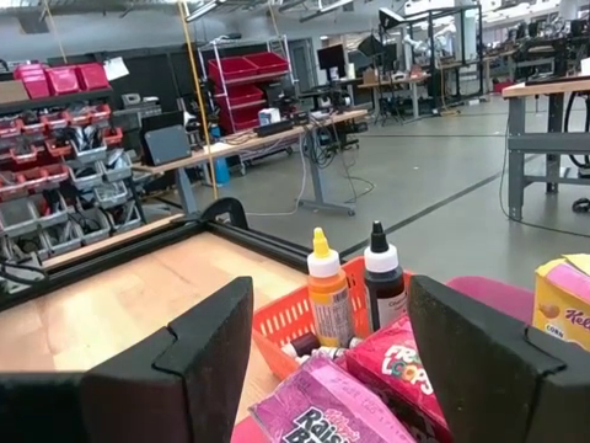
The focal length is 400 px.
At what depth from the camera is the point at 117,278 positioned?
630mm

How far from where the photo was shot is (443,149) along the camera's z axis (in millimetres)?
4574

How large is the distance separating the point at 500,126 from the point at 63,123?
489.8cm

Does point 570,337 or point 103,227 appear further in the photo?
point 103,227

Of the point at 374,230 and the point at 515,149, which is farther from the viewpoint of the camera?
the point at 515,149

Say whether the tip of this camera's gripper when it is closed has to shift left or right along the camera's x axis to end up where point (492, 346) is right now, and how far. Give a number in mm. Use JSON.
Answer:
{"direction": "right", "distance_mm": 25}

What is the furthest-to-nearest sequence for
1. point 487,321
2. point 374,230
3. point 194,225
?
point 194,225 > point 374,230 > point 487,321

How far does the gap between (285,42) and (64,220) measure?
4.238 m

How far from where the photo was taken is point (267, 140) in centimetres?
261.4

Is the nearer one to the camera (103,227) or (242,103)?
(103,227)

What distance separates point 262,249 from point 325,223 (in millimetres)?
2493

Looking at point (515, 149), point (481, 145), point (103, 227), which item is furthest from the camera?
point (481, 145)

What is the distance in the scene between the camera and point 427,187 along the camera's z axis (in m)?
3.453

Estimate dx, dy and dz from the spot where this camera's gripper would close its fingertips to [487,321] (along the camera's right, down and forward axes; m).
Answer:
(0.027, 0.000, -0.033)

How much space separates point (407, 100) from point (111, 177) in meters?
5.155

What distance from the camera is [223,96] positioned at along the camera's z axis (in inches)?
196.16

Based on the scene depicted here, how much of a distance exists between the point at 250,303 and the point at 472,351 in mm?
51

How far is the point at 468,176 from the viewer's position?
11.579ft

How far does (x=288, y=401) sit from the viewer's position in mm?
165

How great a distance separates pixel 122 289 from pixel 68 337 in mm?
114

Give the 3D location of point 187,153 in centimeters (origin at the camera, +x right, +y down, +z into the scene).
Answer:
(-63.1, -40.0, 232.4)

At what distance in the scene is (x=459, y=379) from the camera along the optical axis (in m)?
0.080

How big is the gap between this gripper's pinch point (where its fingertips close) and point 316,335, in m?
0.272

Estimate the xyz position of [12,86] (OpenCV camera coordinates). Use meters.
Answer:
(-1.329, -0.634, 1.842)

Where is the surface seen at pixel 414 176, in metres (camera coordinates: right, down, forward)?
(1.147, -0.430, 3.824)

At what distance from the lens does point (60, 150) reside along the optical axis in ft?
6.582

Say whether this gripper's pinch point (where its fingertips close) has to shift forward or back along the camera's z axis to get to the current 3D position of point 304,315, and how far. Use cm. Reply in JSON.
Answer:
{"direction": "forward", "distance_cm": 26.6}
